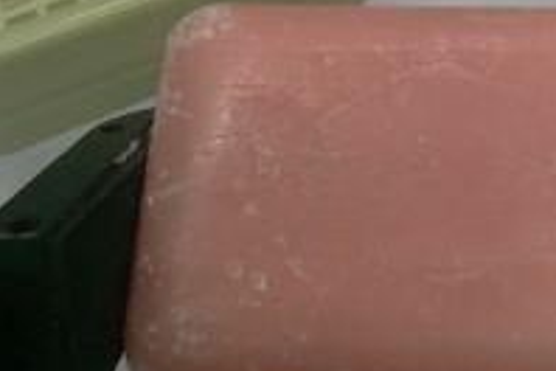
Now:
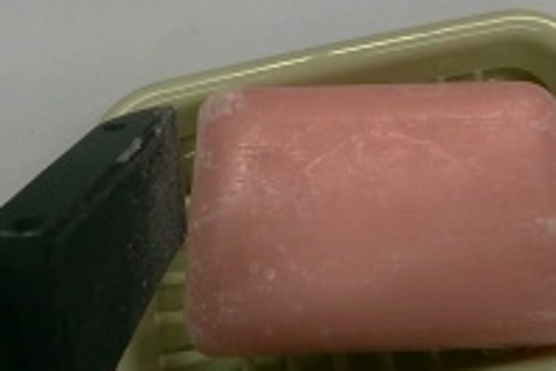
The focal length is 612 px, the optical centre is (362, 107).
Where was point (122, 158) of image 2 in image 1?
on the gripper
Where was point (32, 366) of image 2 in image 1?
on the gripper
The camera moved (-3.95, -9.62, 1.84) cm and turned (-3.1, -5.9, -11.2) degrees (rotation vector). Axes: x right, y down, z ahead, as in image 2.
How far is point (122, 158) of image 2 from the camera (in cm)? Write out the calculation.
Match in image 1: it moves with the camera, so can't triangulate
Depth ≈ 7.8 cm
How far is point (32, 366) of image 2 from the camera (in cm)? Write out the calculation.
Match in image 1: it moves with the camera, so can't triangulate
Depth ≈ 6.5 cm
